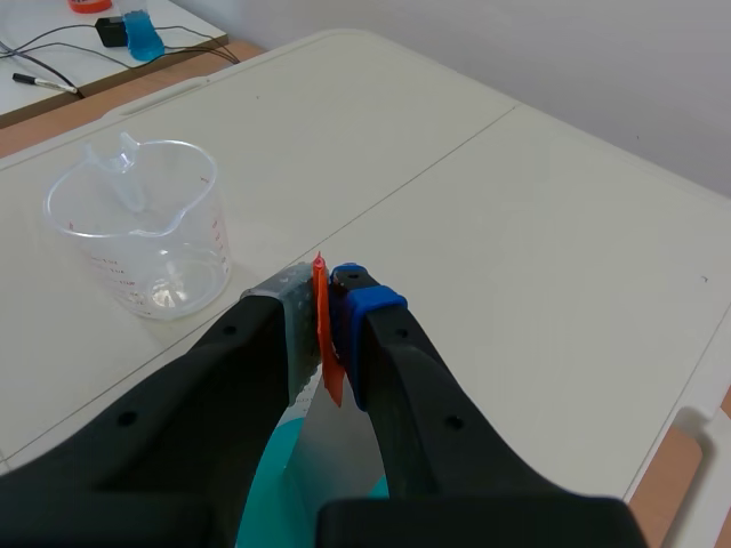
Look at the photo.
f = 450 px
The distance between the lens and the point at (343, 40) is 56 cm.
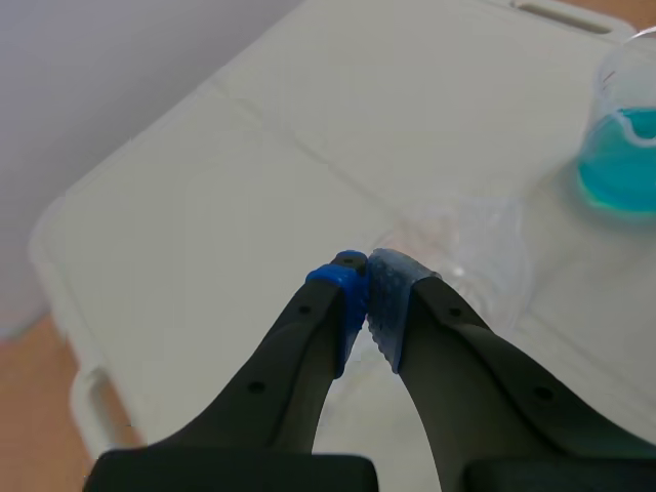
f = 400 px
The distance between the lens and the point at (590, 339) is 25 cm.
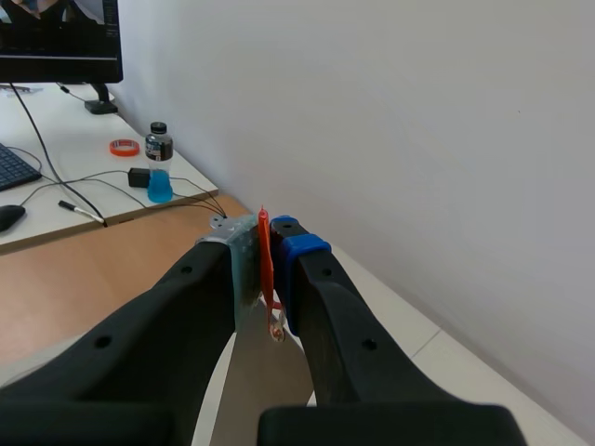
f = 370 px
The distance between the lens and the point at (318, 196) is 86 cm.
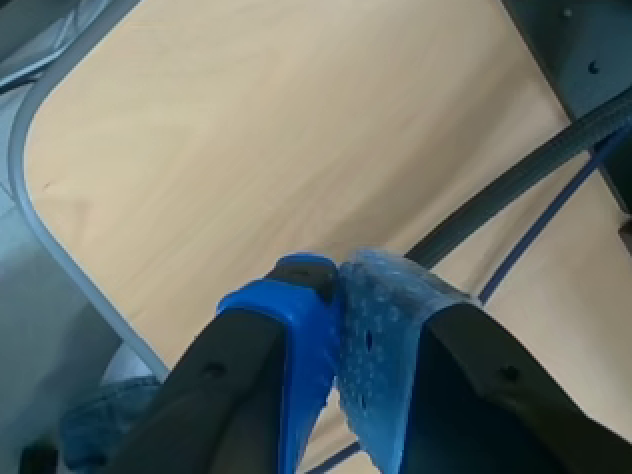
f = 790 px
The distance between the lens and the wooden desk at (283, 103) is 37 cm.
